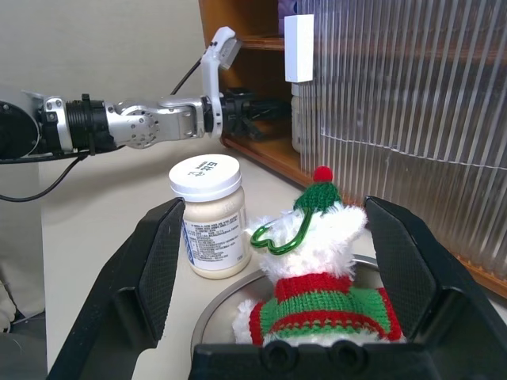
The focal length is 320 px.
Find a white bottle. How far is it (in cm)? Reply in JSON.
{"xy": [207, 180], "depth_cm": 24.4}
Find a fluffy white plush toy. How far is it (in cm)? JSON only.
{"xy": [315, 306], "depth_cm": 16.3}
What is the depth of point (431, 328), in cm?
7.2
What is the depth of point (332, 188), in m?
0.208
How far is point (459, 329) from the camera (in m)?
0.066
